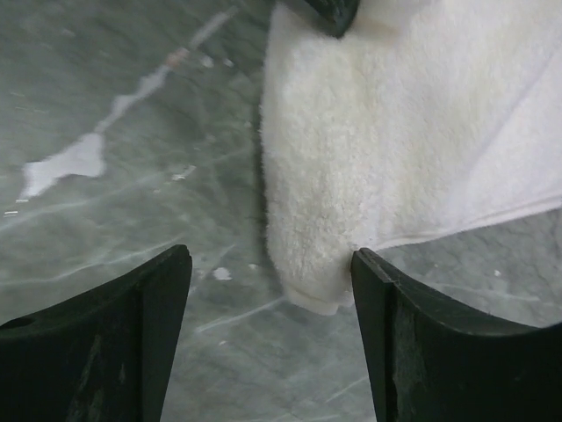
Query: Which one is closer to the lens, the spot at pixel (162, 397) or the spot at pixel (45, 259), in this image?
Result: spot at pixel (162, 397)
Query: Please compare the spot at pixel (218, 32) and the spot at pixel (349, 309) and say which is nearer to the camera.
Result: spot at pixel (218, 32)
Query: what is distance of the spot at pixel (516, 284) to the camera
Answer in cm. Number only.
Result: 24
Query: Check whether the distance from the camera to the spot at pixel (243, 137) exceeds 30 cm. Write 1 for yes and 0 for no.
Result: 0
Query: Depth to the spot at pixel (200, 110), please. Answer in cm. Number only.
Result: 16
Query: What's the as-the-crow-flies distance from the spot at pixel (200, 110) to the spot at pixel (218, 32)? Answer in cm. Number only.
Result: 3
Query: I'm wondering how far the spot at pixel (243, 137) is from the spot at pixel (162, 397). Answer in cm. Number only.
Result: 11
